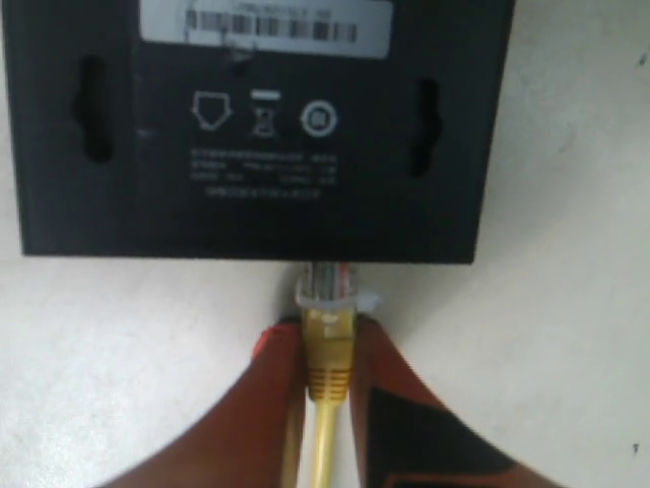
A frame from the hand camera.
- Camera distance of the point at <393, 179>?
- about 3.3in
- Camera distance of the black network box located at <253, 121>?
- about 3.1in
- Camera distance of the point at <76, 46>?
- about 2.9in
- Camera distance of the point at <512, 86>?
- about 4.5in
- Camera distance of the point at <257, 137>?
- about 3.2in
